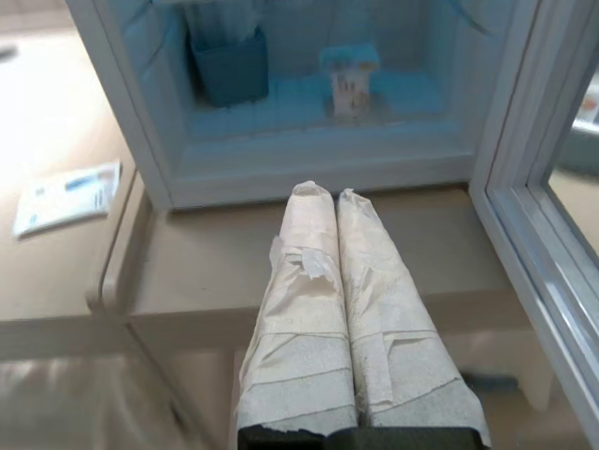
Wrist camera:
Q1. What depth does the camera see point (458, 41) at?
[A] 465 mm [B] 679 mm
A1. [A] 465 mm

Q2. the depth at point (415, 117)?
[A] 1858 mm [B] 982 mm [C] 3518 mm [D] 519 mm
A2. [D] 519 mm

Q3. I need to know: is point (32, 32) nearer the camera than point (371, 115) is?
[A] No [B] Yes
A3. [A] No

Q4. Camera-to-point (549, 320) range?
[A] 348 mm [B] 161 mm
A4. [A] 348 mm

